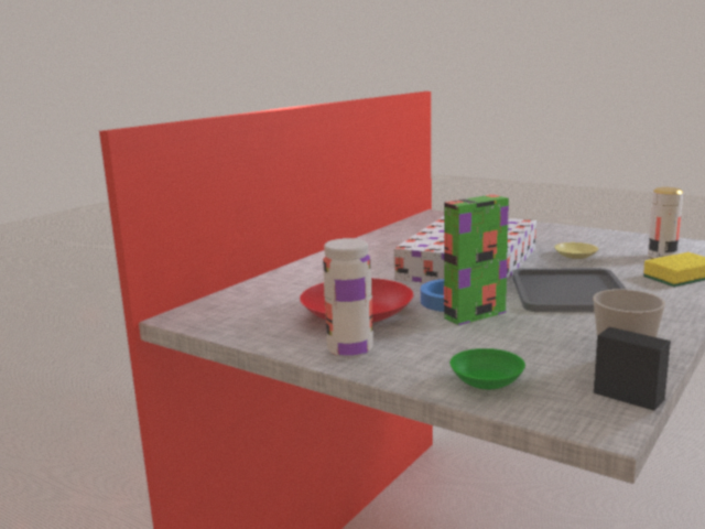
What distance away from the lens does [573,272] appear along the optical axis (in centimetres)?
126.7

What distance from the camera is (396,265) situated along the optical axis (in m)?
1.279

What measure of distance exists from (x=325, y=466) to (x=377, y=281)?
0.605 meters

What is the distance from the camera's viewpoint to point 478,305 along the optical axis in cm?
107.4

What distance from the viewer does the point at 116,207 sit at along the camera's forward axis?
1.073 m

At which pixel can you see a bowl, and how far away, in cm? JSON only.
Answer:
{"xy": [487, 367], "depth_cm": 90.8}

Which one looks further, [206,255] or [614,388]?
[206,255]

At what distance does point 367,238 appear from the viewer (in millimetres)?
1575

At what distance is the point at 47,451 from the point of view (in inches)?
83.01

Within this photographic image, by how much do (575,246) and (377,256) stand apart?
39.7 cm

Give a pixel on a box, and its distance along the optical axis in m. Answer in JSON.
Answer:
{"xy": [631, 367], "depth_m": 0.800}

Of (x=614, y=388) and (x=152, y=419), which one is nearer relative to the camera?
(x=614, y=388)

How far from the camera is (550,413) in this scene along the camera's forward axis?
0.800 metres

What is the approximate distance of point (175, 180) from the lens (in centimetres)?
115.1

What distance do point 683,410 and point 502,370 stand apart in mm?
1543

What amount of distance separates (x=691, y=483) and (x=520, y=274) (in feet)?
3.103

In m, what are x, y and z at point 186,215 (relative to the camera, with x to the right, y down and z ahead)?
(-0.268, -0.080, 1.180)

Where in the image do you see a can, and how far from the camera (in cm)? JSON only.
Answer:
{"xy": [664, 222], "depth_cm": 131.1}

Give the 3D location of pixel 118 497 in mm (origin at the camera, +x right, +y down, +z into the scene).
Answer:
(-599, 597, 1872)
